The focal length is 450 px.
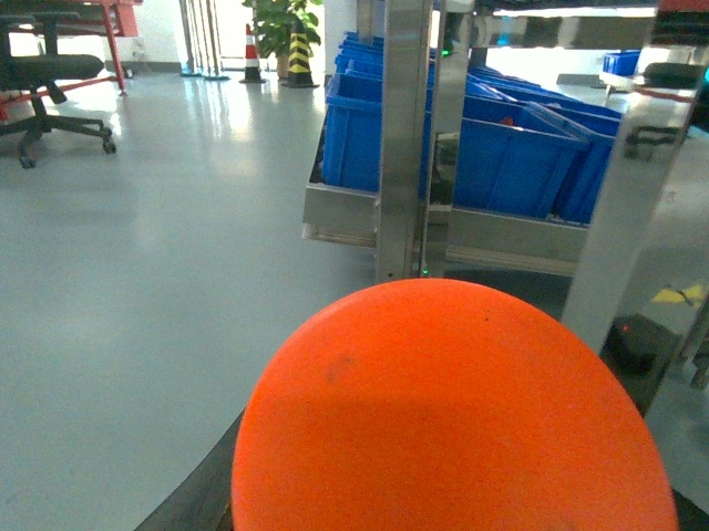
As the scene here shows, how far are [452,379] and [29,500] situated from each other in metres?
0.84

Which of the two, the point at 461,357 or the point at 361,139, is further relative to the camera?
the point at 361,139

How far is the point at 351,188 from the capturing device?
2.733ft

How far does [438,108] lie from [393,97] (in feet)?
0.23

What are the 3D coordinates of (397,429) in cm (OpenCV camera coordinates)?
(0.5, 2.5, 7.1)

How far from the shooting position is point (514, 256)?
86.1 cm

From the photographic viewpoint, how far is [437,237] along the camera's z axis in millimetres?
787

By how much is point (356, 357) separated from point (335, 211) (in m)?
0.74

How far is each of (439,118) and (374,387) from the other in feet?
2.17

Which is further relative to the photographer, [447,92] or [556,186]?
[556,186]

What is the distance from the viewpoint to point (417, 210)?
2.541ft

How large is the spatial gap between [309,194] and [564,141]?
1.522 ft

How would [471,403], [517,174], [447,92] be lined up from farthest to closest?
[517,174], [447,92], [471,403]

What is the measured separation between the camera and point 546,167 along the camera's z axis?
821mm

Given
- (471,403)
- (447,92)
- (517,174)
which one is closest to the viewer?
(471,403)

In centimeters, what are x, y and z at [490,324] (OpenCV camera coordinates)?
(2.1, 0.8, 7.5)

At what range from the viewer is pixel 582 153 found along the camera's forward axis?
0.83 metres

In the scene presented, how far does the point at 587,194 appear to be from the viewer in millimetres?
862

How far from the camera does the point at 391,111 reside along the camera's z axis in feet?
2.21

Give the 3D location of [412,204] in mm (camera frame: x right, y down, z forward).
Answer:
(80, -118, 741)

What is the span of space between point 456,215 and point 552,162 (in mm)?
204

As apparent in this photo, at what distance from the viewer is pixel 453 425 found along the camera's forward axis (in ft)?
0.23

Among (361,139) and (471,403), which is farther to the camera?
(361,139)
